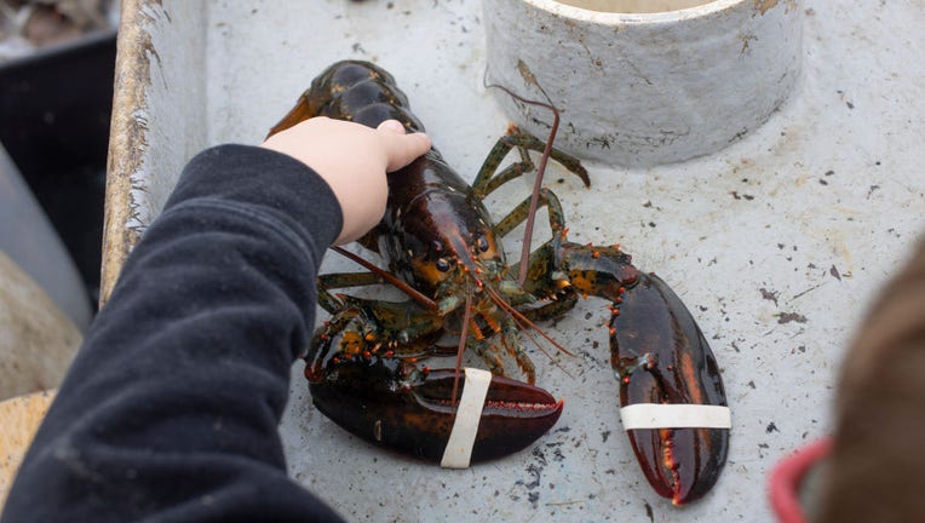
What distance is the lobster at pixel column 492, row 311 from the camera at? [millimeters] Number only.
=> 782
